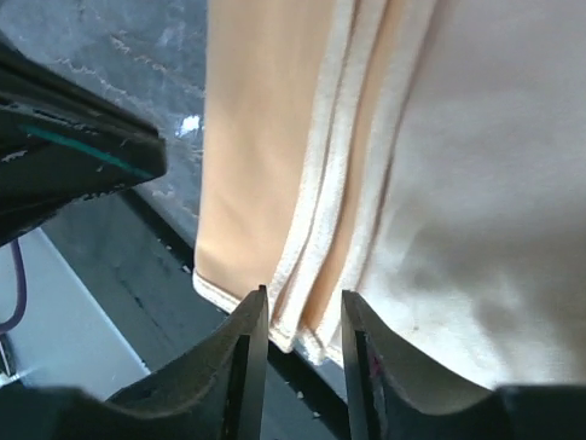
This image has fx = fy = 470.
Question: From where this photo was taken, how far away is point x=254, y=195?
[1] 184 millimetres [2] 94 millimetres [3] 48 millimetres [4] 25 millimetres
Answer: 1

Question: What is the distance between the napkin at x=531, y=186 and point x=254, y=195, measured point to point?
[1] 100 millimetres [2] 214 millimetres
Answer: 1

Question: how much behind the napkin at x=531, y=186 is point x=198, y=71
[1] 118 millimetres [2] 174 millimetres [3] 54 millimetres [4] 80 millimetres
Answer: 4

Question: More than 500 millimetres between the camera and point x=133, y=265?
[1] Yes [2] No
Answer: 2

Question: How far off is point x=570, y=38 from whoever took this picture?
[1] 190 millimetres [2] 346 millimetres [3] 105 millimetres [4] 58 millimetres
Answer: 3

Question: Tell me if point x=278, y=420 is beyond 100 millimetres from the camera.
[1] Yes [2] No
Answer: 1

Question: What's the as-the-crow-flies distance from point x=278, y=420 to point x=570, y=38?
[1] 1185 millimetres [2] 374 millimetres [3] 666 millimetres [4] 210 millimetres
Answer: 4

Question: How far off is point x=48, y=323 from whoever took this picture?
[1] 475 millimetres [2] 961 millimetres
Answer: 1

